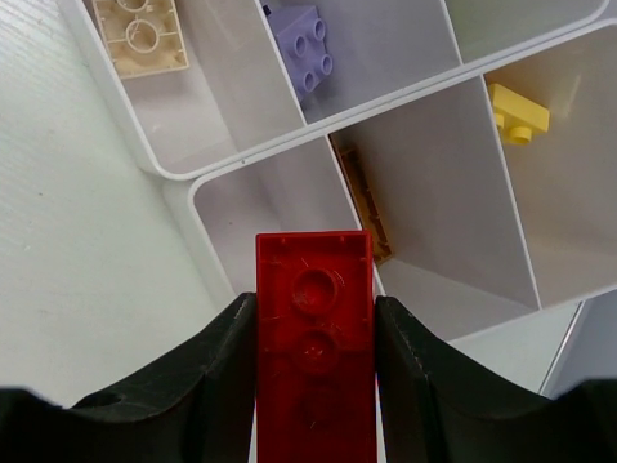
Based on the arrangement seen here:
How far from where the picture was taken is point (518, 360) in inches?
13.56

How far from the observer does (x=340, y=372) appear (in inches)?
5.04

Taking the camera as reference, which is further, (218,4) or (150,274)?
(150,274)

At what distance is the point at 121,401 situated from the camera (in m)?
0.07

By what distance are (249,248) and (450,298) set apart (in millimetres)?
100

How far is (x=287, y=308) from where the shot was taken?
13.2 centimetres

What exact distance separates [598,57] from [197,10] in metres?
0.15

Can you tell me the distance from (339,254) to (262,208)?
0.13 m

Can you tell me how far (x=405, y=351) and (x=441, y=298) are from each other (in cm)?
13.3

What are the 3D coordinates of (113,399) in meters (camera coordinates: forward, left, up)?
(0.074, 0.029, -0.025)

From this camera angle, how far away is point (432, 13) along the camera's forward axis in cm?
16.3

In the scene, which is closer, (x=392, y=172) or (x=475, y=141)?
(x=475, y=141)

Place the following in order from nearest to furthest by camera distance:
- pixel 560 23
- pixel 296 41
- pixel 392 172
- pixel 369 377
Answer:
1. pixel 369 377
2. pixel 560 23
3. pixel 296 41
4. pixel 392 172

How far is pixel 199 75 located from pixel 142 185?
57mm

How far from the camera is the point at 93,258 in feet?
0.76

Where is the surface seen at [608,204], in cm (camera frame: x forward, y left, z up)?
(19.4, -11.7, 1.0)

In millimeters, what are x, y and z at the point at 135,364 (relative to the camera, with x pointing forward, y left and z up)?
(244, 83, -64)

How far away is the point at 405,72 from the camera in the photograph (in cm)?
18.7

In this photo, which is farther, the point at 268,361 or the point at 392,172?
the point at 392,172

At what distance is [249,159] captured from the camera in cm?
17.0

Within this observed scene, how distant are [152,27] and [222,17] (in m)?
0.04

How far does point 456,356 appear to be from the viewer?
0.09 meters

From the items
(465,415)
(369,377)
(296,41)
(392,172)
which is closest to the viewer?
(465,415)
